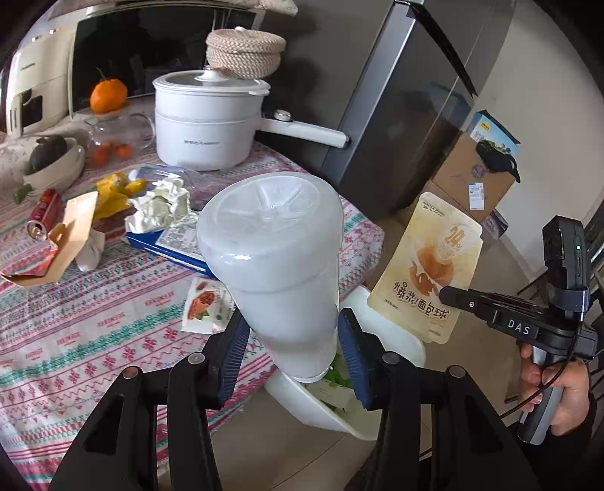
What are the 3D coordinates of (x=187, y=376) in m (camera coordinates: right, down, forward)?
(-0.034, 0.037, 0.060)

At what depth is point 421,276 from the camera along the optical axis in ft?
0.663

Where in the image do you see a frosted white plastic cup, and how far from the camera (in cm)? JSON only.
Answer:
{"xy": [272, 257], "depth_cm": 6.2}

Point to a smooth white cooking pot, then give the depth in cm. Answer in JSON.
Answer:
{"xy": [206, 121], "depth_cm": 32.8}

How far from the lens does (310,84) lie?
1.738 feet

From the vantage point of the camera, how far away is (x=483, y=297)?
144 millimetres

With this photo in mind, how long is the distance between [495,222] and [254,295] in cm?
274.9

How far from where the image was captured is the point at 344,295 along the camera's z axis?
335mm

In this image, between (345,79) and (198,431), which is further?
(345,79)

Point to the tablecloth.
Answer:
(76,325)

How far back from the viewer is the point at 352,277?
1.156 ft

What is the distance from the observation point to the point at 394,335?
40.9cm

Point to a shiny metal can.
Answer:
(43, 217)

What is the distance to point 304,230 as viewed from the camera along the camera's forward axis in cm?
6.4

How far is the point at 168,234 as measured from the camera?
0.919ft

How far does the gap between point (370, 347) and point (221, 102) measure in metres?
0.395

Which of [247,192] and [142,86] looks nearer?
[247,192]

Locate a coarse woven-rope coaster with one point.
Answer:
(245,49)

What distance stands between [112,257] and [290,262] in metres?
0.317

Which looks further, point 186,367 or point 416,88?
point 416,88

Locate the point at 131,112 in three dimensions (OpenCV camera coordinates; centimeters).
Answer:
(-33.3, -29.3, 32.4)

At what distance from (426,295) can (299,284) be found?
0.579 feet
